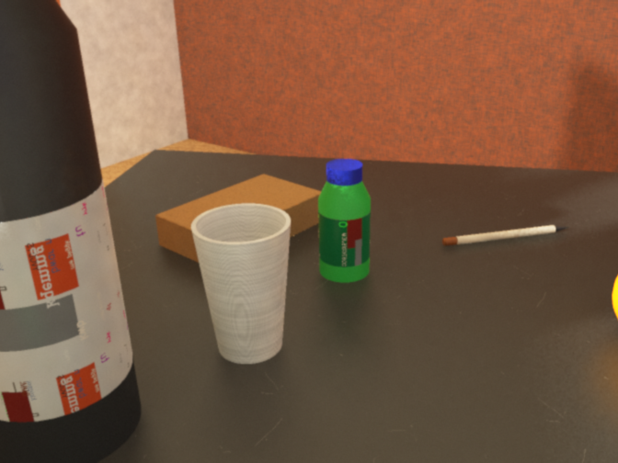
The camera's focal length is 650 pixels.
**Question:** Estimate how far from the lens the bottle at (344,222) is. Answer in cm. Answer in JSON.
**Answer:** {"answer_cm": 53.5}

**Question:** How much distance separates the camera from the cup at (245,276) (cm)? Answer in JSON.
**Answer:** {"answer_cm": 42.2}

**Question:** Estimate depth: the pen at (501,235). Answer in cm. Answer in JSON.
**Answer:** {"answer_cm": 62.3}

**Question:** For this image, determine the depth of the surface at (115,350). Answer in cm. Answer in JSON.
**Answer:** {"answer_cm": 37.3}

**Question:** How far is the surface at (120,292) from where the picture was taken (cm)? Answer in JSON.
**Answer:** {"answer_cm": 37.8}

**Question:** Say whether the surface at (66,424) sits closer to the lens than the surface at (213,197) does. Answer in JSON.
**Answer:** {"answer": true}

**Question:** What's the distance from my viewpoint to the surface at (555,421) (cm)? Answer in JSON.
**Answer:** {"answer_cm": 39.6}

